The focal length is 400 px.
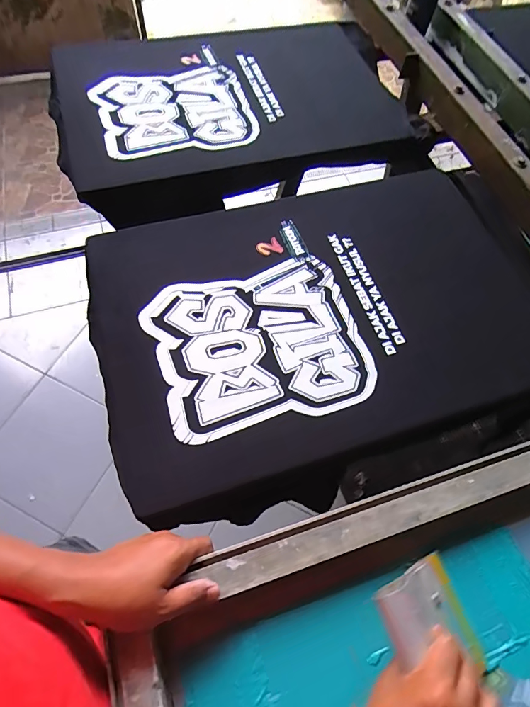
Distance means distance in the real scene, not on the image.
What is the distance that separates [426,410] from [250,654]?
31.8cm

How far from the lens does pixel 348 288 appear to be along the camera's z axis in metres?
0.56

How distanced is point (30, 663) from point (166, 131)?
70.2 cm

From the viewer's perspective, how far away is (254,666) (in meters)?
0.37

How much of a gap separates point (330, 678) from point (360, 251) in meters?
0.52

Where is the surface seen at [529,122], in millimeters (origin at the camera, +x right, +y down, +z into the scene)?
(484, -423, 729)

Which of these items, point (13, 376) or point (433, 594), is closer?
point (433, 594)

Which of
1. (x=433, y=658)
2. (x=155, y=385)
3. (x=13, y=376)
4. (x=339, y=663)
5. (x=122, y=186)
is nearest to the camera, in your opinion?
(x=433, y=658)

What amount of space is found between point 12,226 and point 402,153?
152.7 centimetres

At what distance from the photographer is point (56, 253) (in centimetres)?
159.4

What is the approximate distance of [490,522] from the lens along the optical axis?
431 mm

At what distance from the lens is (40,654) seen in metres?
0.29

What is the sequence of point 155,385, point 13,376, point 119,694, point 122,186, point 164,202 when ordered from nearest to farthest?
1. point 119,694
2. point 155,385
3. point 122,186
4. point 164,202
5. point 13,376

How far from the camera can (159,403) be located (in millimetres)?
477

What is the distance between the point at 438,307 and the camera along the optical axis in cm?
55.9

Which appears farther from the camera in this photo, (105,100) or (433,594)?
(105,100)

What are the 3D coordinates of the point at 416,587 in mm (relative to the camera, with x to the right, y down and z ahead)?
(137, 210, 358)

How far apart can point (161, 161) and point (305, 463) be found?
1.759ft

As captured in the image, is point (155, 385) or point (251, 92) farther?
point (251, 92)

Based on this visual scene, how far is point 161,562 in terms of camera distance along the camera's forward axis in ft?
1.16

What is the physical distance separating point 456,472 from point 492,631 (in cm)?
15.1

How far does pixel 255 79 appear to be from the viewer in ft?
2.49

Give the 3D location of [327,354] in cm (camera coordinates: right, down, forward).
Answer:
(8.1, 0.1, 51.6)
